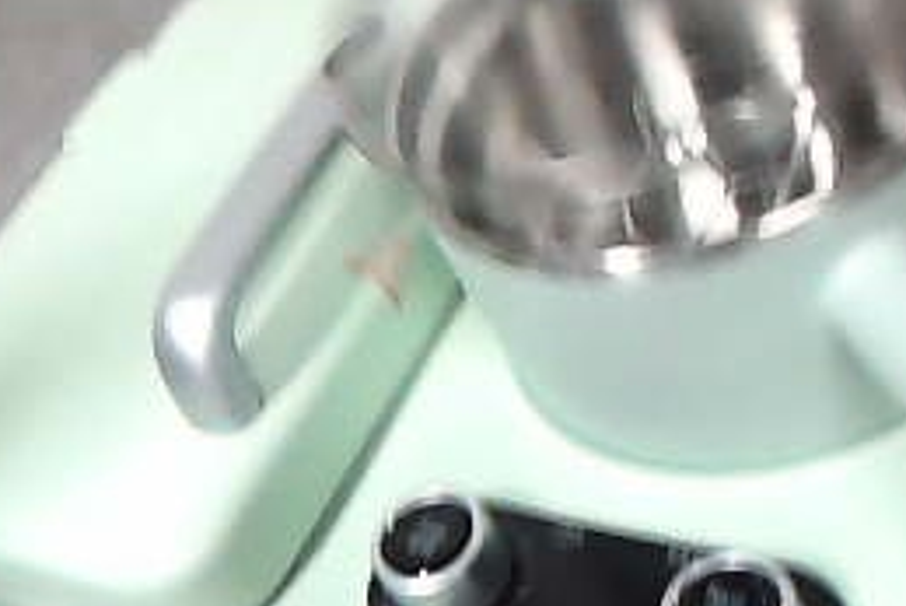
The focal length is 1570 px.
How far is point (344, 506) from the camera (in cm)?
45.0
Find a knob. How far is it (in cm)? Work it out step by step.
Location: (442, 551)
Opposite edges: (397, 605), (489, 513)
Span in the image = √((489 - 397)² + (605 - 513)²) = 130 px
Actual span ≈ 3.3 cm
Depth = focal length × actual span / span in the image = 1570 × 3.3 / 130 = 39.9 cm
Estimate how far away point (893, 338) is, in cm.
33.9
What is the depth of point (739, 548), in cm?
39.4
